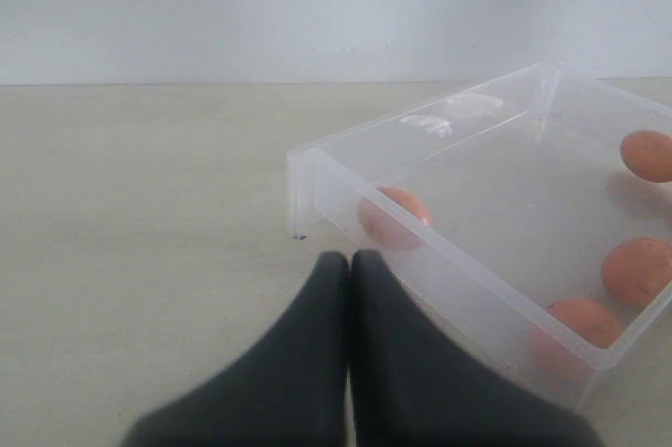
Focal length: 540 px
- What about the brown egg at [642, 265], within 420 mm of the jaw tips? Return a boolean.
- true
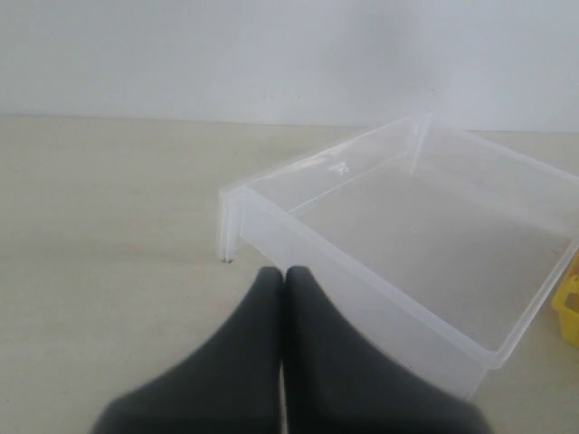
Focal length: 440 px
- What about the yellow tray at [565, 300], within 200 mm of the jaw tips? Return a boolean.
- false
